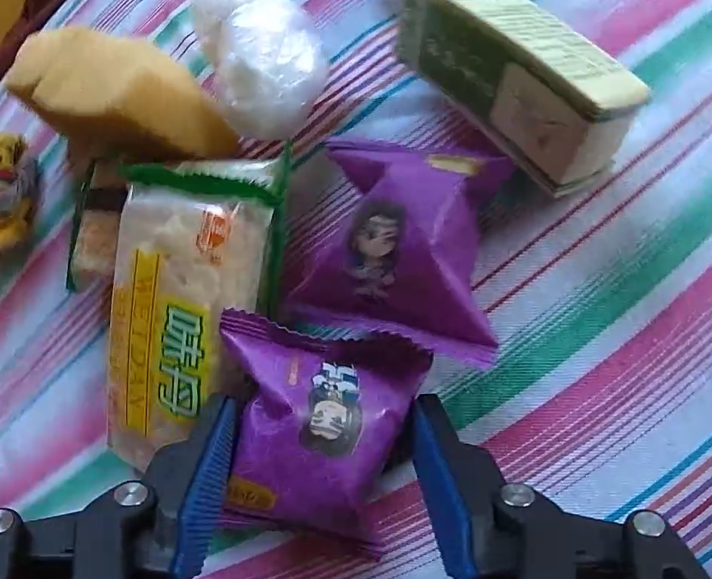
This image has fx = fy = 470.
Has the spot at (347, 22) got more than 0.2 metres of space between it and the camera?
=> Nope
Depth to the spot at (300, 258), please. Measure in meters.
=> Approximately 0.139 metres
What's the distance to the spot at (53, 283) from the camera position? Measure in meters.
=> Approximately 0.185 metres
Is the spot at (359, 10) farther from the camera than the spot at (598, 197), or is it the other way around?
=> The spot at (359, 10)
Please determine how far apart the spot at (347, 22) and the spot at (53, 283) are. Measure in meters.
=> Approximately 0.173 metres
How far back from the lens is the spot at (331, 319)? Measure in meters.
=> Approximately 0.112 metres
